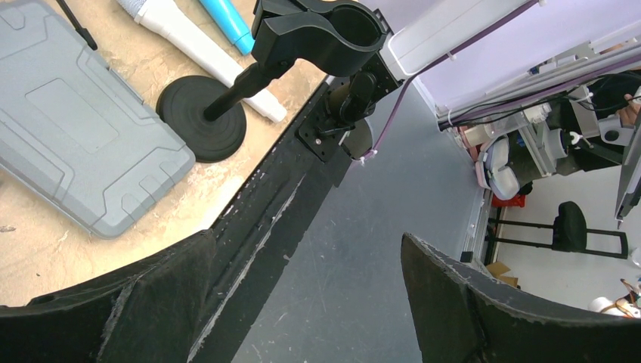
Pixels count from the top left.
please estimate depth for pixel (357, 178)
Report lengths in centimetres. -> It's 56.6 centimetres away.
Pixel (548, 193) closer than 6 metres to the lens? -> yes
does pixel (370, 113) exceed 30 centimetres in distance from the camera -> yes
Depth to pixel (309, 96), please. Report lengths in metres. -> Its depth is about 0.535 metres.
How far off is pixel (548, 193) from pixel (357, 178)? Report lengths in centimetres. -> roughly 270.1 centimetres
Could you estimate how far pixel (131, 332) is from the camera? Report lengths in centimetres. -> I'd say 8.1 centimetres.
